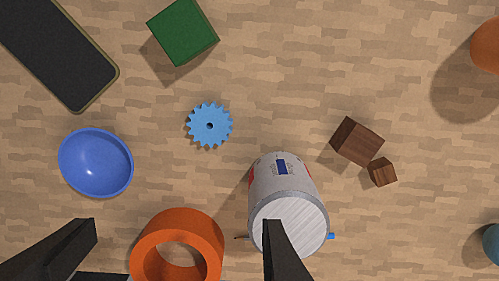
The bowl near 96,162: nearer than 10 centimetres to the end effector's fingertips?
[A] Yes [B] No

B

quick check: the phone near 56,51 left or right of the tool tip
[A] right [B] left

B

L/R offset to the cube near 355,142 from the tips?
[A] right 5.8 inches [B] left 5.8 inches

A

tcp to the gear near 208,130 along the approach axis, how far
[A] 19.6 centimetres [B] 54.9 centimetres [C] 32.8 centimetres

A

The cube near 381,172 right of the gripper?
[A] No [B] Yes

B

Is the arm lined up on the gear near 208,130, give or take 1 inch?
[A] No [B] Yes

B

